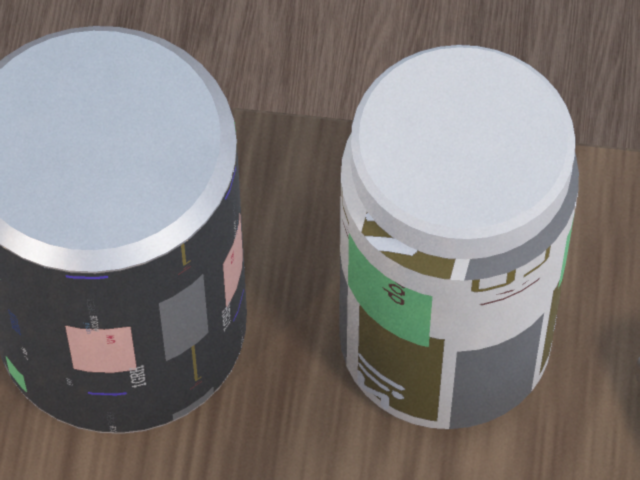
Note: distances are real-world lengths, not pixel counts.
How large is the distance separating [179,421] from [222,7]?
0.873 m

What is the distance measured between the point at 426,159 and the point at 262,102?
92.0cm

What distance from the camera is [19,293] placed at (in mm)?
701

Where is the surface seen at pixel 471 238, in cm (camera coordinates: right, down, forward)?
(3.8, 0.0, 66.7)

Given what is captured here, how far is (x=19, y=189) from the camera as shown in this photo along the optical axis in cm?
68.3

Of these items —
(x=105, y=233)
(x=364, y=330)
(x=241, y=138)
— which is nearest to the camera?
(x=105, y=233)

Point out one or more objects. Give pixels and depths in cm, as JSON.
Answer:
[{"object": "can", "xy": [117, 229], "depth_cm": 67.7}]

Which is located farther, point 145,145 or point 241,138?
point 241,138

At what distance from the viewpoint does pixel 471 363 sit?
72.7 cm

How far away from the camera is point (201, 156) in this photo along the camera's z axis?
687mm

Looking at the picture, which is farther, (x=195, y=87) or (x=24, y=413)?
(x=24, y=413)

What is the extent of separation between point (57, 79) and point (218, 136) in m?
0.046

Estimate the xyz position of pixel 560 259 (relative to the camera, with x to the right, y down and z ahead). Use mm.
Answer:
(64, 5, 706)

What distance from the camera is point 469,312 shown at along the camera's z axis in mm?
698

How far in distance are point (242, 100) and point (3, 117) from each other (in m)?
0.901

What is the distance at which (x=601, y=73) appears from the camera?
1.600 meters

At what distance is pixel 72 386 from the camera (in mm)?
741

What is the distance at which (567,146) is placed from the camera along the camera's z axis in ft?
2.222
